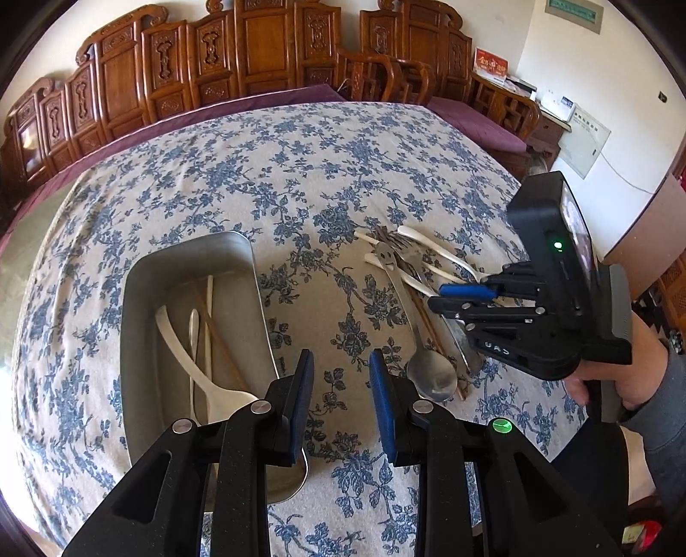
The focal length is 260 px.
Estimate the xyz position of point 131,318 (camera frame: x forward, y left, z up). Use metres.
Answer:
(0.170, 0.178, -0.022)

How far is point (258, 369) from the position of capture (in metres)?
0.204

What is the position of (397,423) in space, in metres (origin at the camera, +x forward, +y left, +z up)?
(0.072, -0.017, -0.040)

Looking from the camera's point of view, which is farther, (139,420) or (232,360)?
(232,360)

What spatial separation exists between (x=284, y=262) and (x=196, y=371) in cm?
13.9

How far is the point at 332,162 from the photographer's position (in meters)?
0.378

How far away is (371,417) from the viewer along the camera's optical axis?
0.630 feet

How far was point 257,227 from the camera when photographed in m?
0.289

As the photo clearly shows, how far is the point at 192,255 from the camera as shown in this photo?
0.214 metres

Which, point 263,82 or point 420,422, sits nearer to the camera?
point 420,422

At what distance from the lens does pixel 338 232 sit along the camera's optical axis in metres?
0.292

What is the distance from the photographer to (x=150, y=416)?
151 millimetres

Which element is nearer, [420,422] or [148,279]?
[420,422]

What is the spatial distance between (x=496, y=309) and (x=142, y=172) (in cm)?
57.8

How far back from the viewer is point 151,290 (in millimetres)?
207

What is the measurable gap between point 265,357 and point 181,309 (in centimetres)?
10.1

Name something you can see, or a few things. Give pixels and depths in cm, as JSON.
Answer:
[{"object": "white spoon", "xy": [178, 351], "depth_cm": 17.9}, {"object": "smiley-face handle", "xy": [409, 308], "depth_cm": 24.8}, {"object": "metal tray", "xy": [142, 342], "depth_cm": 17.8}, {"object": "purple undercloth", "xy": [471, 115], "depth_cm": 94.7}]

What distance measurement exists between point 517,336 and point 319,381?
0.496ft
